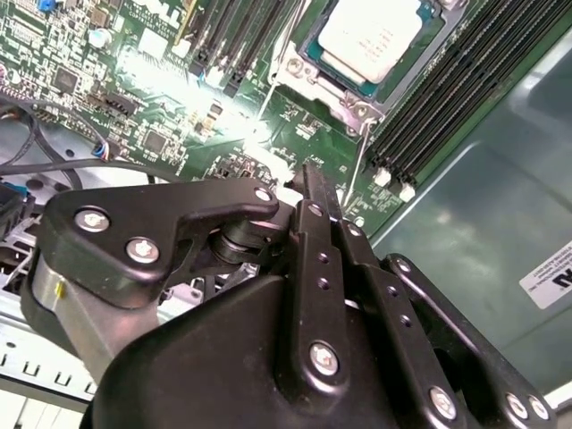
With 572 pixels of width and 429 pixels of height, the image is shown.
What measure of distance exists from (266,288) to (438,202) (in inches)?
6.66

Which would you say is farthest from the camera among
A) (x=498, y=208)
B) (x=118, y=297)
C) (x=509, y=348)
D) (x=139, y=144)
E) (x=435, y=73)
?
(x=139, y=144)

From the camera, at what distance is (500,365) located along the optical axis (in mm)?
94

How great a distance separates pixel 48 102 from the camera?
8.16 inches

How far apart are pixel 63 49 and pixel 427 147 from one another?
0.221 metres

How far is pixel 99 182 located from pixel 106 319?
0.216 m

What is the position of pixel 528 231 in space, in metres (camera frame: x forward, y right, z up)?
(0.158, 0.110, -0.009)

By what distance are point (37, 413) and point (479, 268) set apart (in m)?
0.522

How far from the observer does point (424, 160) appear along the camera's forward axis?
0.743 feet

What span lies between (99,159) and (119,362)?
0.630 feet

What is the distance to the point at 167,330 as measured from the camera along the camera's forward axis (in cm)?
6.5

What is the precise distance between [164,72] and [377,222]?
17.1cm

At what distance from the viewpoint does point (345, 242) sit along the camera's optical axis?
12.1 centimetres

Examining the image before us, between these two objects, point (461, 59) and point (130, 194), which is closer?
point (130, 194)

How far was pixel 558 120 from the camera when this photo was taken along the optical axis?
0.570 feet

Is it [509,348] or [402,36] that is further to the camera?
[402,36]

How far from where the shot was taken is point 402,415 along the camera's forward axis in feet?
0.221

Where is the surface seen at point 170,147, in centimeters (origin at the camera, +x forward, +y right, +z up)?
(22.7, -7.4, 4.1)

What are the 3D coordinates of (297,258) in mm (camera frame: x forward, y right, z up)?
(94, 3, -12)

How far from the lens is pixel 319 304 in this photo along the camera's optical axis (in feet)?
0.258

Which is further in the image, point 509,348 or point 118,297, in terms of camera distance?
point 509,348

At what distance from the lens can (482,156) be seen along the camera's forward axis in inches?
8.10

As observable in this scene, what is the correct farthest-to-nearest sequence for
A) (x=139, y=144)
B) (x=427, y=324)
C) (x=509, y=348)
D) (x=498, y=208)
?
(x=139, y=144) → (x=498, y=208) → (x=509, y=348) → (x=427, y=324)
